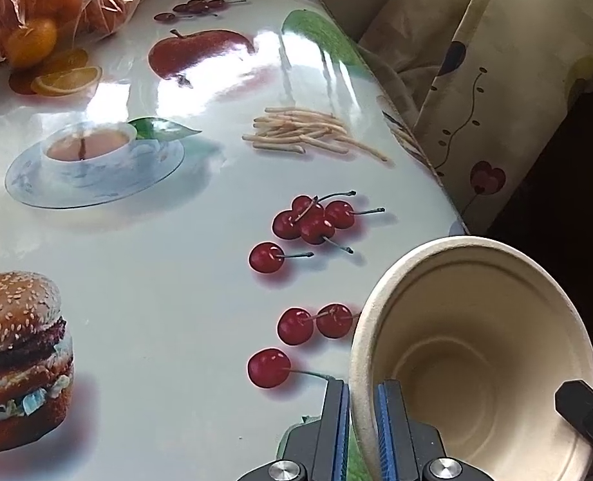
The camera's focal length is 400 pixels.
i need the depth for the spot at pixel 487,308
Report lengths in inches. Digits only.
7
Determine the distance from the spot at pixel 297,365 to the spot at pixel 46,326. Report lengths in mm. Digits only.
123
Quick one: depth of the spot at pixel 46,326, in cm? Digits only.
15
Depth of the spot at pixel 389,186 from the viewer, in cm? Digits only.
25
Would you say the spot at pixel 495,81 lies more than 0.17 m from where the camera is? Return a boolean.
true
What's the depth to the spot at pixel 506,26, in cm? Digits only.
32
